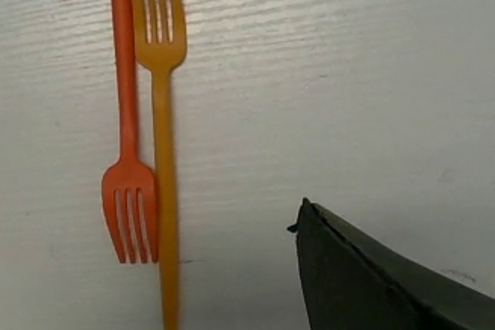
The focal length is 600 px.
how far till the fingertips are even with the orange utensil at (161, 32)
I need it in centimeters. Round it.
12

